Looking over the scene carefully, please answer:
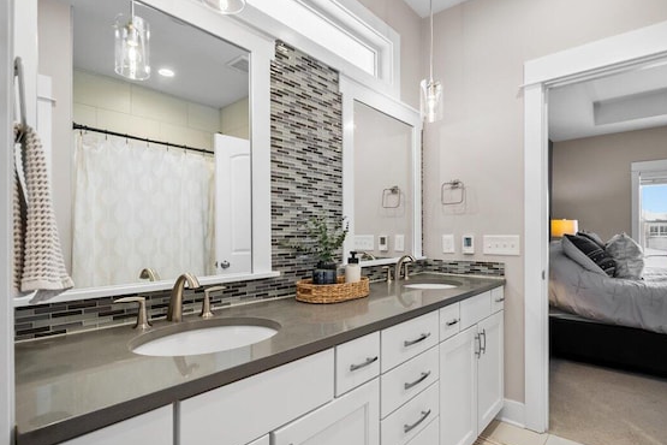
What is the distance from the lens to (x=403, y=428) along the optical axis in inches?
53.4

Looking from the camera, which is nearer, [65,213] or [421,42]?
[65,213]

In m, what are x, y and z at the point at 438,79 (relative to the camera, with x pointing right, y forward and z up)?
(0.74, 2.73, 1.01)

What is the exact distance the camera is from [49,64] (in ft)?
3.46

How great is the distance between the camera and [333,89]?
6.69 feet

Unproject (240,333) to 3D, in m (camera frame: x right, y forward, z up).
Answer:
(-0.32, 1.26, -0.38)

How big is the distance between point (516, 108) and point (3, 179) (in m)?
2.53

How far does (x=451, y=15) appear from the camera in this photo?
2.70 metres

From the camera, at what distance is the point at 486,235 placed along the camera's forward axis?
97.6 inches

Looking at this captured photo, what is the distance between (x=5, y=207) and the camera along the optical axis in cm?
53

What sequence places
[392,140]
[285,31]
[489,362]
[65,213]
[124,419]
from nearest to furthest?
[124,419]
[65,213]
[285,31]
[489,362]
[392,140]

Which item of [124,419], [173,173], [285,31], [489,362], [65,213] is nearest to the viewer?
[124,419]

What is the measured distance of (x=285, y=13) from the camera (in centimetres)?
193

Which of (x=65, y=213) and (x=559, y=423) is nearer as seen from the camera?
(x=65, y=213)

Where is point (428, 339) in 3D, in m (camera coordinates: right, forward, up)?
(0.39, 1.54, -0.48)

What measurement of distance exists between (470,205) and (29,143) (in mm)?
2399

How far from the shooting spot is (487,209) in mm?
2482

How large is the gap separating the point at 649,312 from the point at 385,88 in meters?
2.66

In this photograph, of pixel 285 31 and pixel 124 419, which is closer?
pixel 124 419

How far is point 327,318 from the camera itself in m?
1.29

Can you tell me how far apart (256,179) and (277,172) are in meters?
0.14

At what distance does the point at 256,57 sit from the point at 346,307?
1114 mm

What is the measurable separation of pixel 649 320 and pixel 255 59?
134 inches
